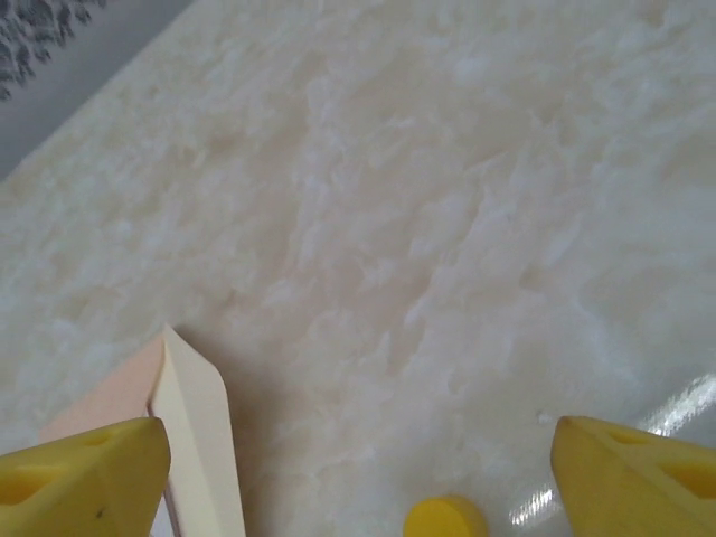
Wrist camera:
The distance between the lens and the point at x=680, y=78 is 19.8 cm.
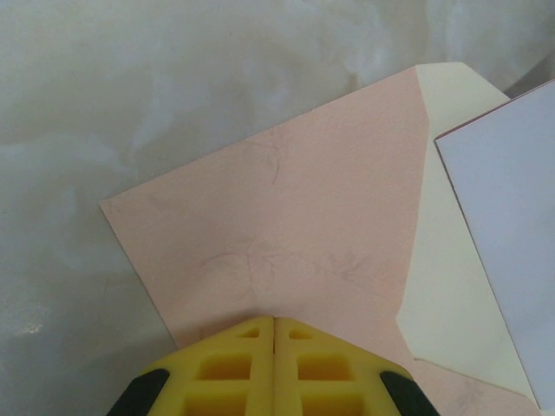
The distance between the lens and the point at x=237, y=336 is 7.9 cm.
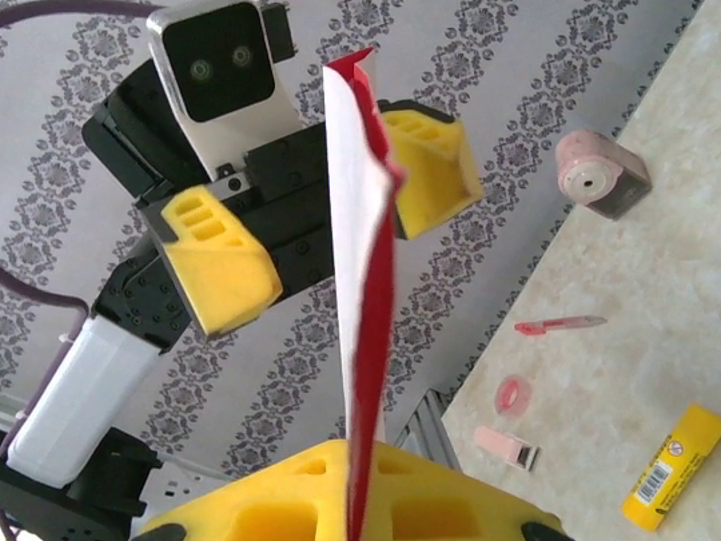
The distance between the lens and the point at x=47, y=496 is 39.7 cm.
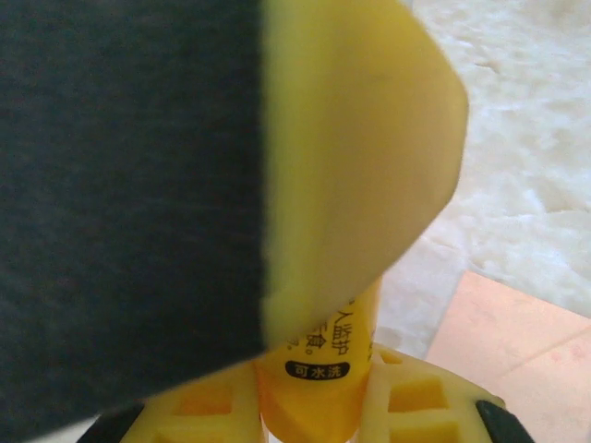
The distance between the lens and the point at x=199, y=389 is 6.7 cm.
